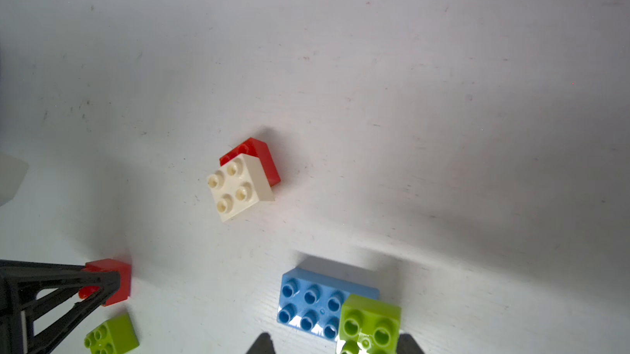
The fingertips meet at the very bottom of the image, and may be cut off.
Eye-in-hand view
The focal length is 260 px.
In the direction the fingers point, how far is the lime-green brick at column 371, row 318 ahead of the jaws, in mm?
Roughly 35 millimetres.
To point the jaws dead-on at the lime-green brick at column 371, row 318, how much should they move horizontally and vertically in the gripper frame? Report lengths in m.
The in-plane displacement from the gripper axis to the lime-green brick at column 371, row 318 amounts to 0.022 metres to the right and 0.026 metres down.
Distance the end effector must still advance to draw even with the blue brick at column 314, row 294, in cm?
5.8 centimetres or so.
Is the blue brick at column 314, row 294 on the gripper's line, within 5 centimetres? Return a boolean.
True
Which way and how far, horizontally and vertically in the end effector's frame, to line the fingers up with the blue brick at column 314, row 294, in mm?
To center the blue brick at column 314, row 294 on the tool axis, the gripper moves 10 millimetres to the left and 33 millimetres down.
